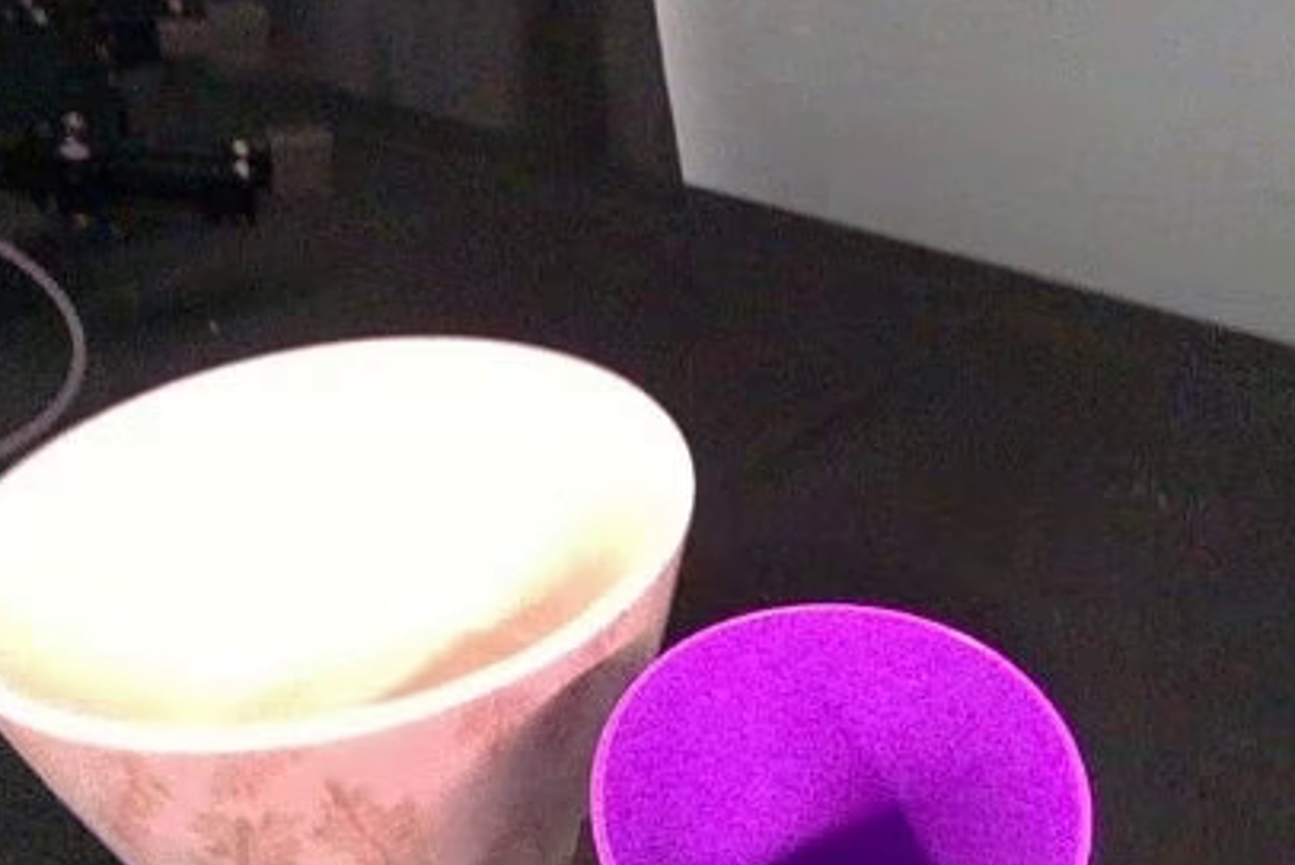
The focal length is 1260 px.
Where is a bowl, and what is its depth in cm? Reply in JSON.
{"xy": [304, 588], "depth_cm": 29.1}
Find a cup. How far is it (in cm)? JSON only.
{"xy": [843, 793], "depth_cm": 16.6}
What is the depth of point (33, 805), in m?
0.267
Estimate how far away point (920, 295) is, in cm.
49.2
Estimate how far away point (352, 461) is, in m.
0.292
